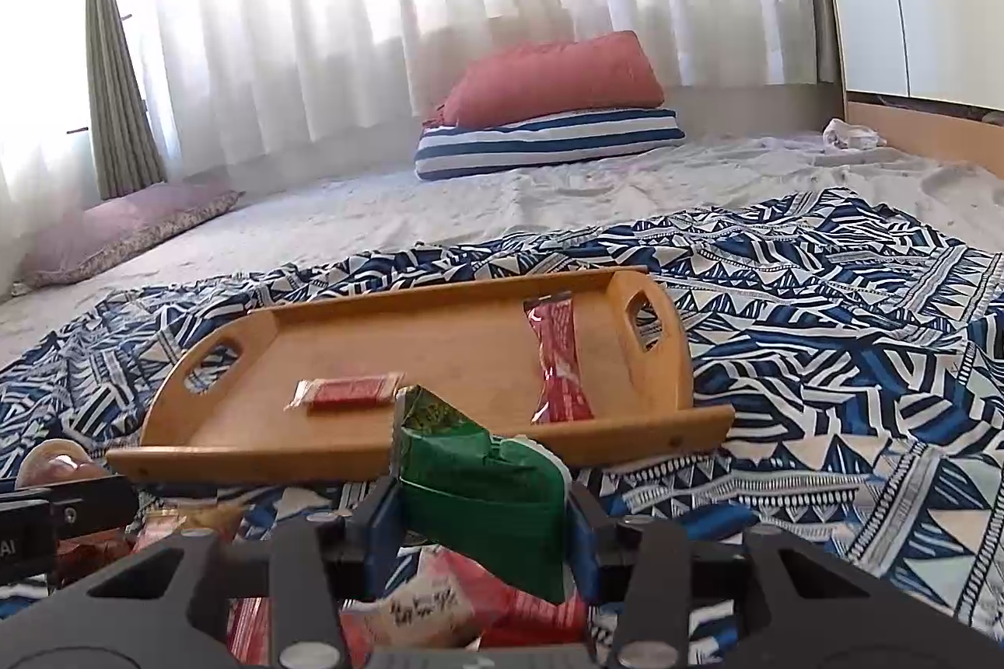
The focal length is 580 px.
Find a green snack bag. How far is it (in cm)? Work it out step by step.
Position in the image: (486, 496)
Edge pixels: (455, 550), (509, 439)
Span in pixels = sqrt((509 - 455)^2 + (550 - 439)^2) = 123 px
True span ≈ 2.9 cm
Depth = focal length * true span / span in pixels = 580 * 2.9 / 123 = 13.7 cm
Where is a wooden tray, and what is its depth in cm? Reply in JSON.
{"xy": [464, 342], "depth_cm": 44.5}
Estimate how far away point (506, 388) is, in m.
0.372
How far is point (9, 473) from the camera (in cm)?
35.8
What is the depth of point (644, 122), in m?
1.283
